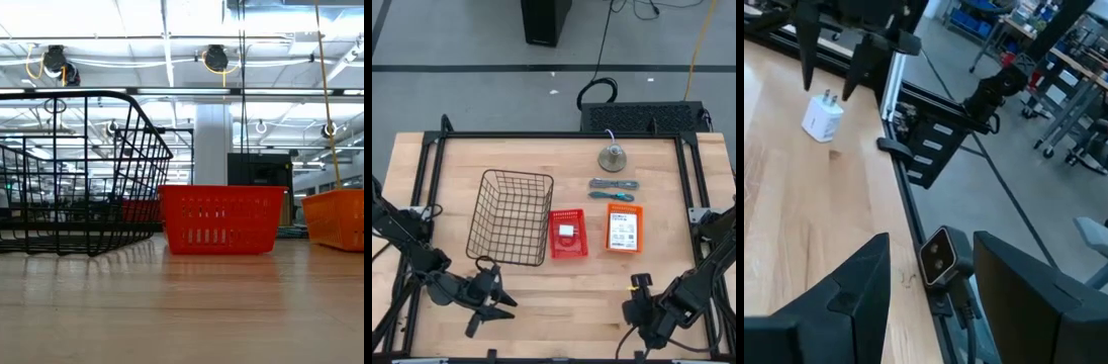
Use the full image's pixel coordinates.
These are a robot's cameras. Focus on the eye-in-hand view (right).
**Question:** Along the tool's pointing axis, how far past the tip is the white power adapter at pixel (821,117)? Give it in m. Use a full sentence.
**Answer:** The along-axis distance from the fingertips to the white power adapter at pixel (821,117) works out to 0.308 m.

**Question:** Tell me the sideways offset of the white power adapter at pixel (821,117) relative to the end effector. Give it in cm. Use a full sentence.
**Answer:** The lateral offset of the white power adapter at pixel (821,117) from the gripper fingertips is 10.7 cm left.

